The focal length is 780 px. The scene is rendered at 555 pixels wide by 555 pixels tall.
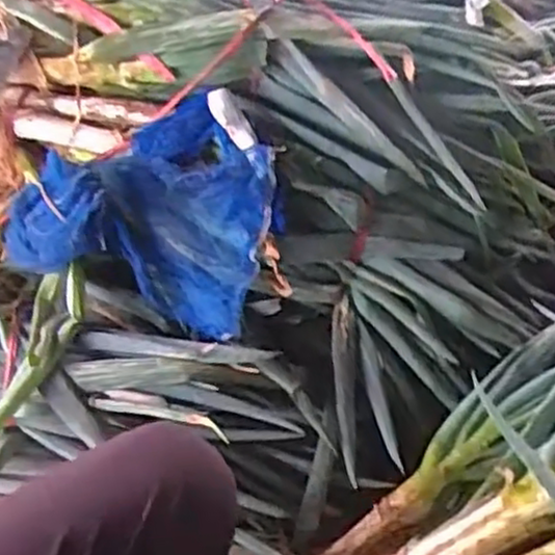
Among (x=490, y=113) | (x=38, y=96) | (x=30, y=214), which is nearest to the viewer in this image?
(x=30, y=214)

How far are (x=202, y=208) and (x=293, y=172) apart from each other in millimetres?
115

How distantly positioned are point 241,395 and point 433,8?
59.6cm

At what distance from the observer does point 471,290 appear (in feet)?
3.37

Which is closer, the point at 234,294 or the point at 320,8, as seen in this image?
the point at 234,294

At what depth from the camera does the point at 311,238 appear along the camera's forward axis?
93.6 centimetres

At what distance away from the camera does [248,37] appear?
936mm

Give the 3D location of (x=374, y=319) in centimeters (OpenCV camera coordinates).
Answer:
(12.1, 5.3, 99.0)

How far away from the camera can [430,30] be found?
1.04 m

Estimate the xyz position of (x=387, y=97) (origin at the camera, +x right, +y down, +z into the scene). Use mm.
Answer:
(149, -247, 1087)

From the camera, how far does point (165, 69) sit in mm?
968

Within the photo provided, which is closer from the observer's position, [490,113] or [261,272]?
[261,272]

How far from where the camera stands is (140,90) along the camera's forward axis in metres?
0.97

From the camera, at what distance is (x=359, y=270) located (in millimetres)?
970

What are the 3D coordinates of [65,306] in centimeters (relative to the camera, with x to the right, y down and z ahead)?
(-24.3, 3.3, 88.4)

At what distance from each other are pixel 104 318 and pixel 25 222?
152mm

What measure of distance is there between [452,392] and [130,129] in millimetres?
522

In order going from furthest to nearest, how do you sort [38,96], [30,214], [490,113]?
[490,113]
[38,96]
[30,214]

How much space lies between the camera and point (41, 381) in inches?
32.21

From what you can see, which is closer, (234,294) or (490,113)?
(234,294)

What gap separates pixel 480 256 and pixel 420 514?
341mm

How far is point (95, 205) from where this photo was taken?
863 mm

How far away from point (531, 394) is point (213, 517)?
55.2cm
